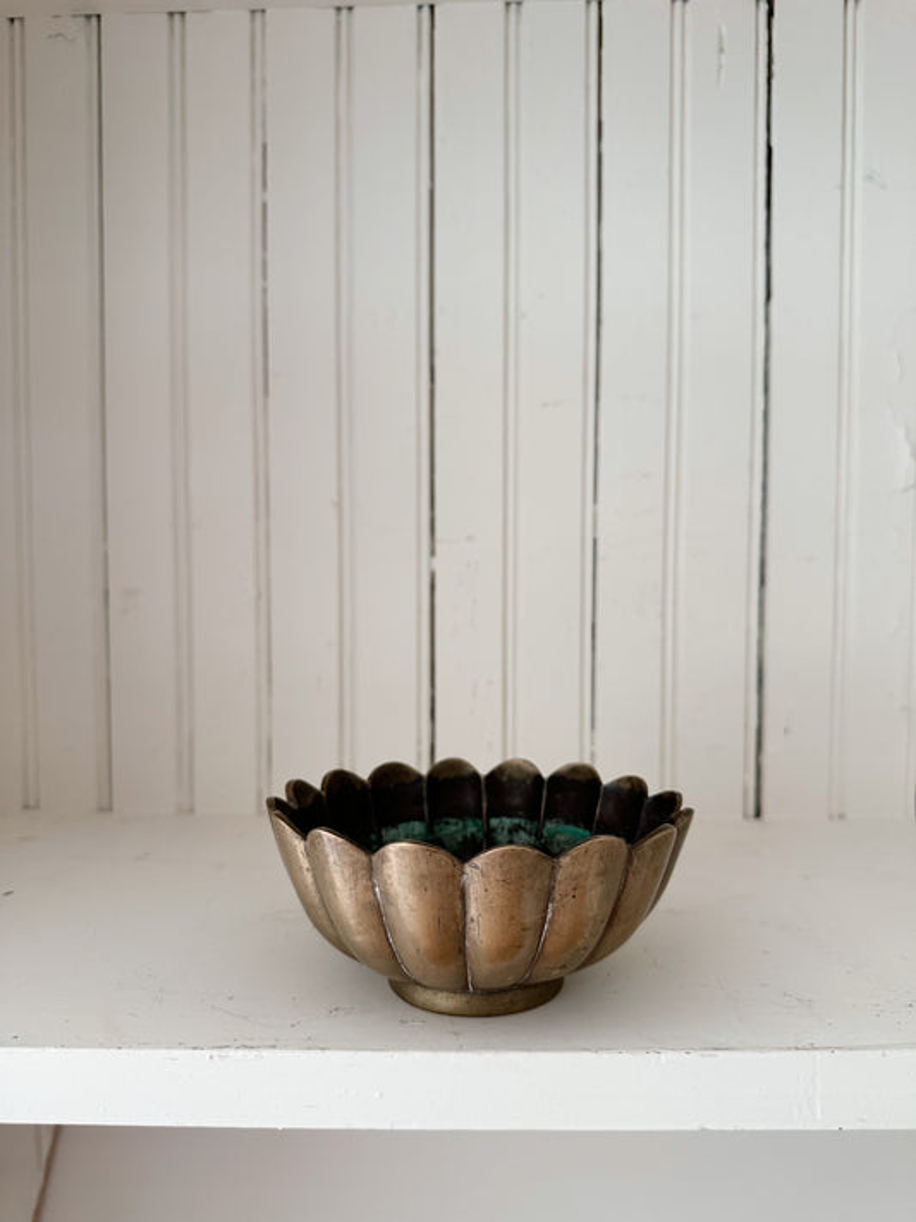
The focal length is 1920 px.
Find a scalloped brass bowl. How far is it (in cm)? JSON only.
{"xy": [476, 873], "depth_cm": 65.8}
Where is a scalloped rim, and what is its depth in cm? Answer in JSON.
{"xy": [483, 853], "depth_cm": 65.5}
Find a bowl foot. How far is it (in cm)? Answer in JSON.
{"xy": [476, 999], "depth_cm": 69.6}
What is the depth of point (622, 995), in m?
0.716
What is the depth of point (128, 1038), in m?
0.679
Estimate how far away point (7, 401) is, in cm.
92.1
